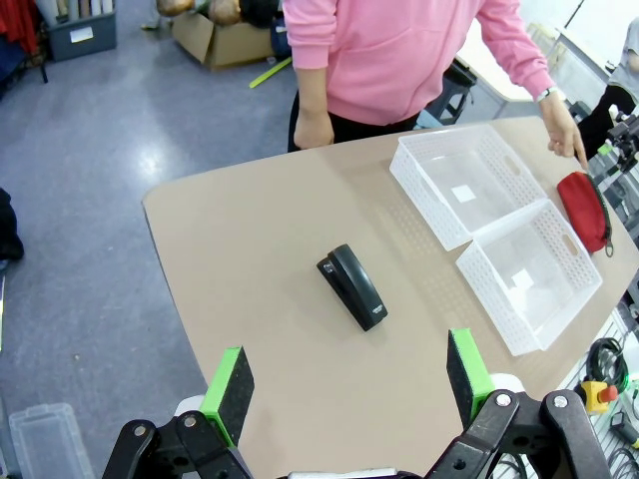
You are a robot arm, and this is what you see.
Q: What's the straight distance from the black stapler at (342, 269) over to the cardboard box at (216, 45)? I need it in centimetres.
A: Roughly 200.3 centimeters
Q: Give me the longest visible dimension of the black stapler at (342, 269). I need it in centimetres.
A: Roughly 11.1 centimeters
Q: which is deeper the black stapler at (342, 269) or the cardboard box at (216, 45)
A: The cardboard box
